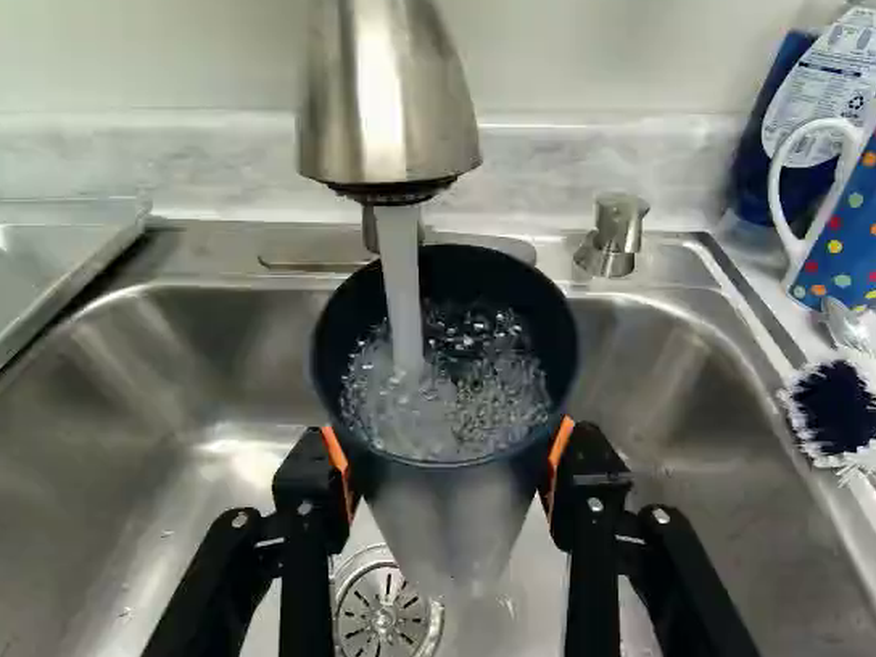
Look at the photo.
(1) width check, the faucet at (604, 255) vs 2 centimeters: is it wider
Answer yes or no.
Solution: yes
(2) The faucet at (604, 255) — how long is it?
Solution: 7.0 centimeters
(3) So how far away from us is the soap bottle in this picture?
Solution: 26.8 centimeters
